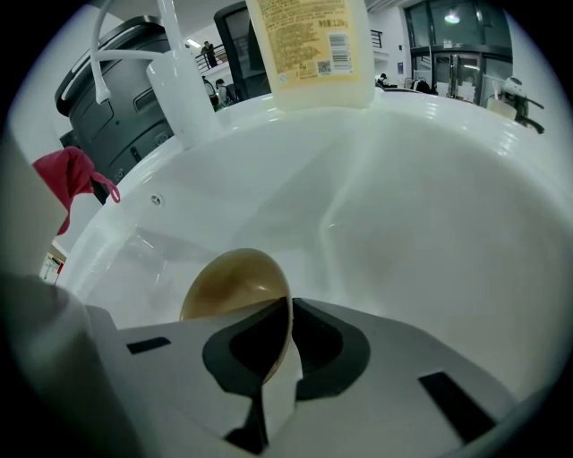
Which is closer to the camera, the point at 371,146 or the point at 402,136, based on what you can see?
the point at 402,136

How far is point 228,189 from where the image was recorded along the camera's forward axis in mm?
140

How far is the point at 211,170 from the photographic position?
12.6 cm

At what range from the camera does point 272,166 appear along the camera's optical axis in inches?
4.93

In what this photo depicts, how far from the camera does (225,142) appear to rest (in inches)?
4.27

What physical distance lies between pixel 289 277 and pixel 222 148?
0.16 meters

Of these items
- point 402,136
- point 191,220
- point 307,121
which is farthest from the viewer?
point 191,220

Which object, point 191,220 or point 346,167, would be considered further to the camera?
point 191,220

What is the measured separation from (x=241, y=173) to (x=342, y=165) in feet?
0.34

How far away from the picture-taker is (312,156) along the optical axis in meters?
0.12

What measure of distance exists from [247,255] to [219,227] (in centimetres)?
7.5

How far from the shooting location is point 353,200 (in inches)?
5.28

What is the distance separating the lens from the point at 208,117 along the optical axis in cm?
11.0

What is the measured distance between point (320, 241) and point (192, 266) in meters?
0.21

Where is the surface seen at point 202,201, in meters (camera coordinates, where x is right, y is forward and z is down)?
(-0.107, 0.150, -0.037)

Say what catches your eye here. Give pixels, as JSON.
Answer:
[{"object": "small tan bowl", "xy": [235, 288]}]

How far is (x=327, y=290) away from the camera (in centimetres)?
14.6

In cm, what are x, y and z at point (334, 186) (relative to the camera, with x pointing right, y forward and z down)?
(4.8, 13.5, -4.8)
